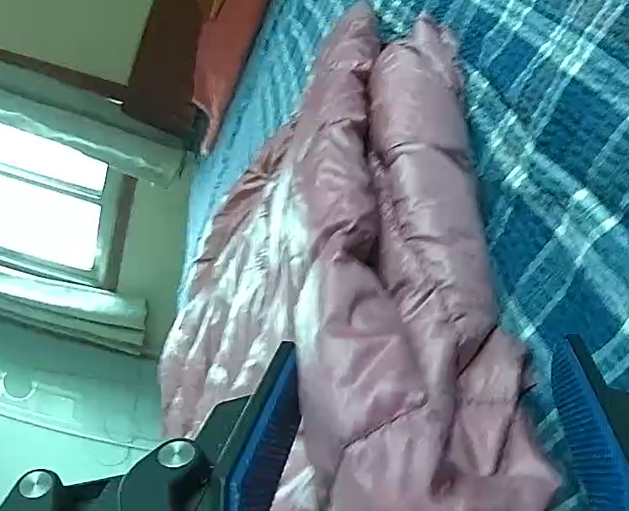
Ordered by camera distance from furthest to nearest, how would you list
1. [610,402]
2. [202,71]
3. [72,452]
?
[72,452] → [202,71] → [610,402]

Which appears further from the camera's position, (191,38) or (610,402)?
(191,38)

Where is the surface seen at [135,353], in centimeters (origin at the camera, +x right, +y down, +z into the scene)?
(-100.8, 53.6, 273.7)

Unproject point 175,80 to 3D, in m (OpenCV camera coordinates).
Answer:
(-0.563, -0.658, 1.901)

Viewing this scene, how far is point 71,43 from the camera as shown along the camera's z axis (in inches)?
73.08

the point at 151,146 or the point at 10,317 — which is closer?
the point at 151,146

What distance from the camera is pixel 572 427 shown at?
0.091 meters

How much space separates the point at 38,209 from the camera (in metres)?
2.418

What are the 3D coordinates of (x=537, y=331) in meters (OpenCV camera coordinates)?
(0.065, 0.023, 0.144)

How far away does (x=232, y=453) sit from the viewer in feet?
0.284

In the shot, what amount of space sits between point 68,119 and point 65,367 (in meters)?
1.346

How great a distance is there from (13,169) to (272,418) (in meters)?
2.671

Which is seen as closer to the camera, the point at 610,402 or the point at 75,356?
the point at 610,402

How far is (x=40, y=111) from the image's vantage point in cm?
182.1

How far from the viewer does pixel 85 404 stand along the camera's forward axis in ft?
7.980

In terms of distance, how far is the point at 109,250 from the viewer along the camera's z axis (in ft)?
8.183

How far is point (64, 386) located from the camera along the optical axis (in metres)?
2.450

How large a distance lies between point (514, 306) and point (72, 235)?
2737 millimetres

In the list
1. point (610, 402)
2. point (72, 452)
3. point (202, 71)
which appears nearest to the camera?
point (610, 402)

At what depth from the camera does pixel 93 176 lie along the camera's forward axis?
91.90 inches

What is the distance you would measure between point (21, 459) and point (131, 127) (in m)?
1.595

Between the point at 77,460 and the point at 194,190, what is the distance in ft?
4.868

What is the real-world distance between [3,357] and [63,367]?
13.98 inches
